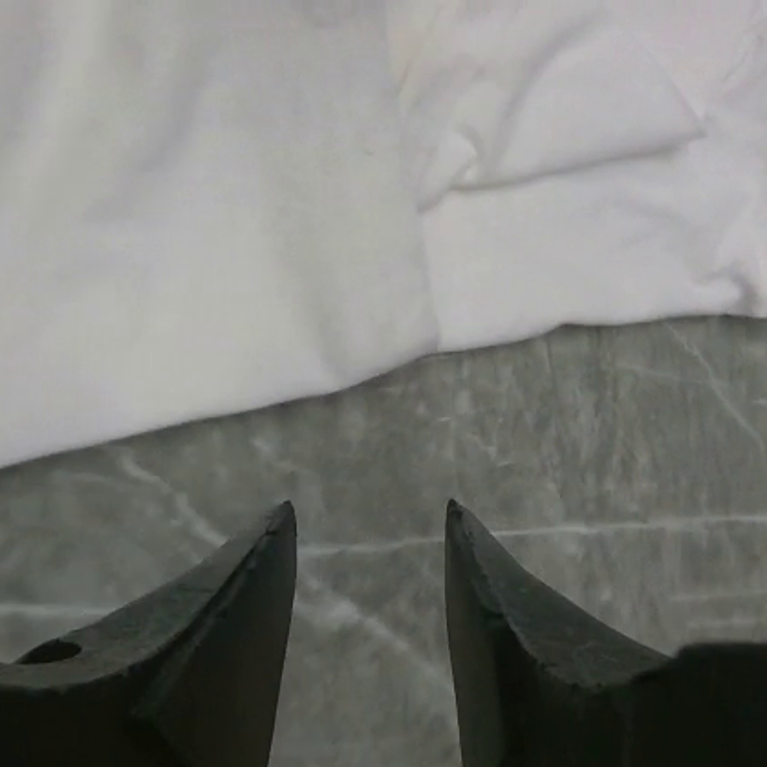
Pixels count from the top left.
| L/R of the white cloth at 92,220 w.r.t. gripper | left |
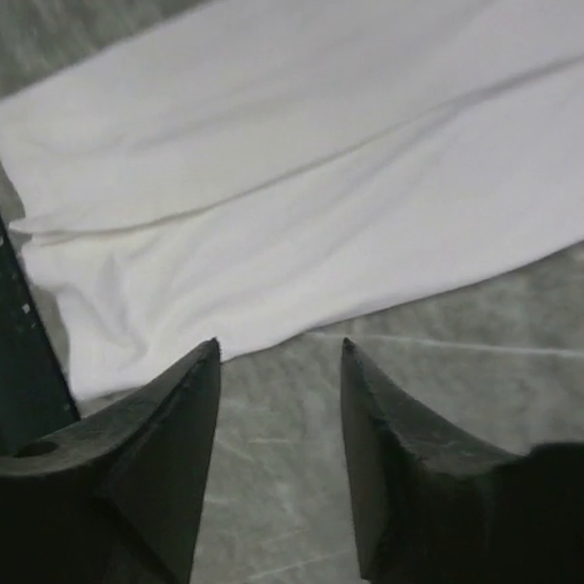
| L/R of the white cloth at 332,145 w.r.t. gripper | right |
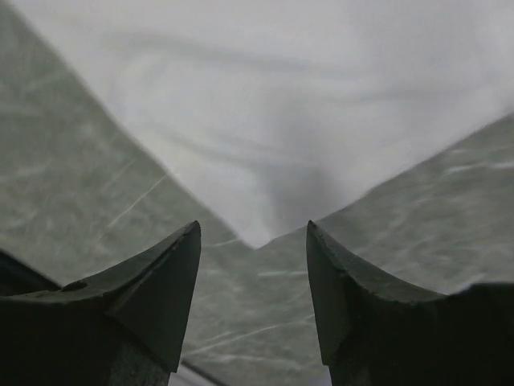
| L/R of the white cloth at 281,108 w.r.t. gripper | right |
